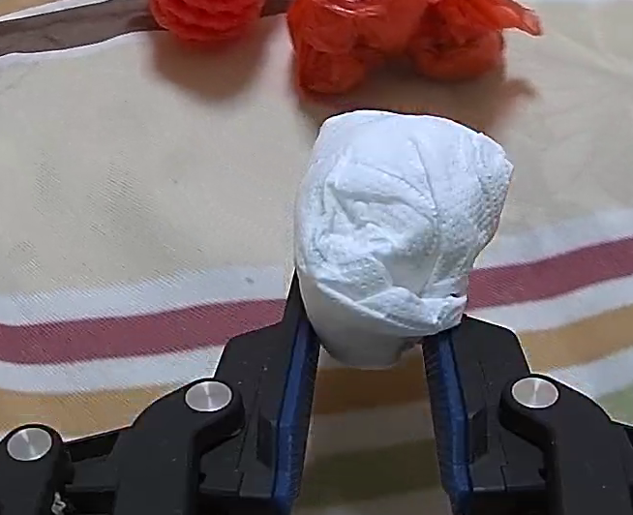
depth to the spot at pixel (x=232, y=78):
19.3 centimetres
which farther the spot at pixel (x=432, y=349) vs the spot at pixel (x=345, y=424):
The spot at pixel (x=345, y=424)
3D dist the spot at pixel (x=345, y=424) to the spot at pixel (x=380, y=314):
5.0 centimetres
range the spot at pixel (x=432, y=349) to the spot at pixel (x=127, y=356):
8.0 centimetres
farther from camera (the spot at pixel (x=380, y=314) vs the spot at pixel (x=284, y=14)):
The spot at pixel (x=284, y=14)
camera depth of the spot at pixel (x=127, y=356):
14.1 centimetres
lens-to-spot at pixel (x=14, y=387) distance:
13.6 centimetres
